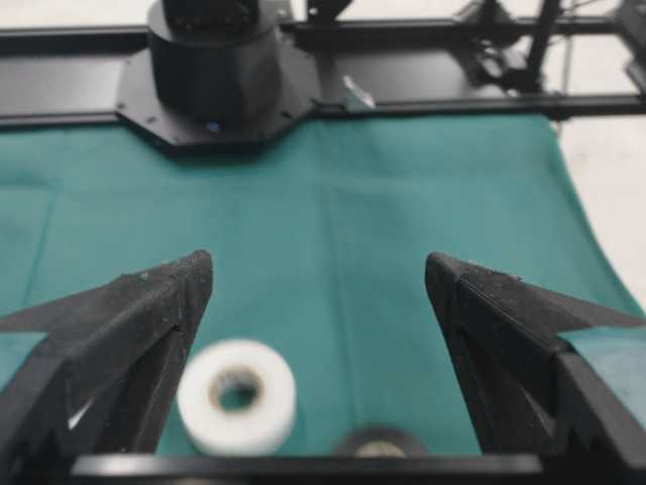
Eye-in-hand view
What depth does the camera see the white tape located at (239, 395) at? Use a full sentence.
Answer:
The white tape located at (239, 395) appears at a camera distance of 441mm.
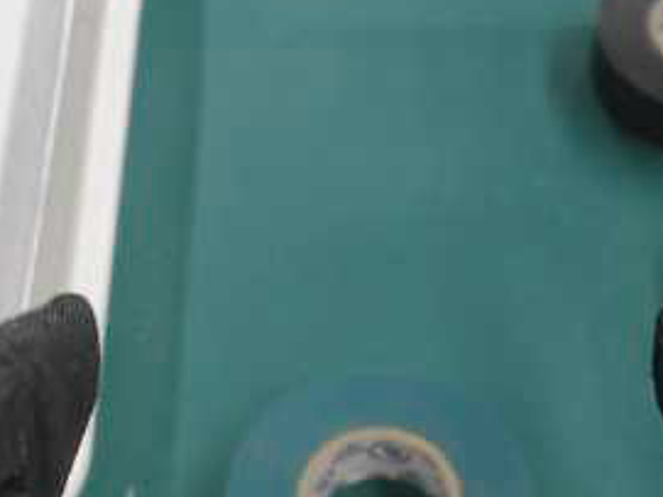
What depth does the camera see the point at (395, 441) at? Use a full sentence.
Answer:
The point at (395, 441) appears at a camera distance of 363mm.
